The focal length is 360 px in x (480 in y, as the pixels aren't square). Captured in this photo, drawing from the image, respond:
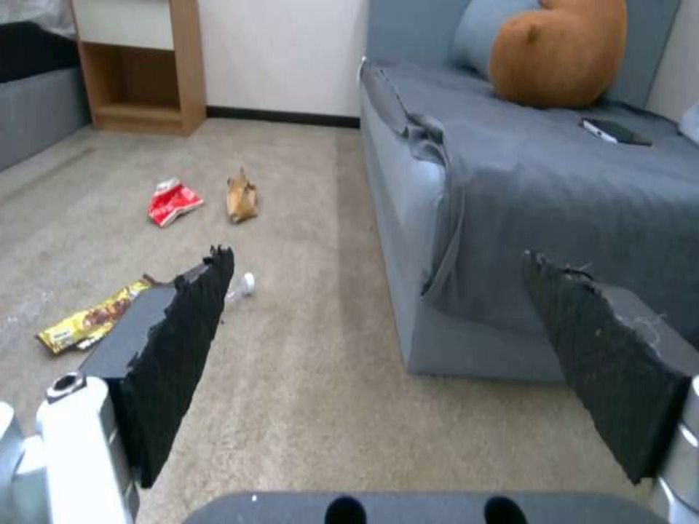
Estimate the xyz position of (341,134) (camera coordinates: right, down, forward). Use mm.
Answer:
(-45, -501, 1830)

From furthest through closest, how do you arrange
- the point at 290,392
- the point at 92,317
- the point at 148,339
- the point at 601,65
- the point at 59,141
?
the point at 59,141 > the point at 601,65 > the point at 92,317 > the point at 290,392 > the point at 148,339

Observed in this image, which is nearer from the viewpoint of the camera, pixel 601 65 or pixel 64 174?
pixel 601 65

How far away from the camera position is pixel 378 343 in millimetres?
697

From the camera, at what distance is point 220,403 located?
0.567 m

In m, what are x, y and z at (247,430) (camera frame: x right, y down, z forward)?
(-0.154, 0.189, 0.536)

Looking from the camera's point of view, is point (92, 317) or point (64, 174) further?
point (64, 174)

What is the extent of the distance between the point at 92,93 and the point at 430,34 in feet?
4.888

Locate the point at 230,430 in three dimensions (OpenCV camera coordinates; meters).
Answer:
(-0.180, 0.189, 0.533)

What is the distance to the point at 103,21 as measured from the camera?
1405mm

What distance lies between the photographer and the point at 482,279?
0.494 meters

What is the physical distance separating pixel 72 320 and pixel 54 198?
0.586 metres

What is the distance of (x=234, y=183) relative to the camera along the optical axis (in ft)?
3.597

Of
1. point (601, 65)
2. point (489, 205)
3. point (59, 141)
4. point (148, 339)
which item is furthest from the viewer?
point (59, 141)

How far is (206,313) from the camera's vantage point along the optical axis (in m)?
0.096

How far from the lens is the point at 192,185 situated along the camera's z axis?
1208 millimetres

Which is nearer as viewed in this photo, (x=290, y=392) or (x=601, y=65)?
(x=290, y=392)

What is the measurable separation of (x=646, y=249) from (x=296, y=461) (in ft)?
1.753

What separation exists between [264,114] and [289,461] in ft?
5.418

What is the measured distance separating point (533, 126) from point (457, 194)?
1.077 ft

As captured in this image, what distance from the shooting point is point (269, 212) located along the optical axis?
43.12 inches

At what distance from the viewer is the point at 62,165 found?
124.6 cm

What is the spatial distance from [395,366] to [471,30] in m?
1.170
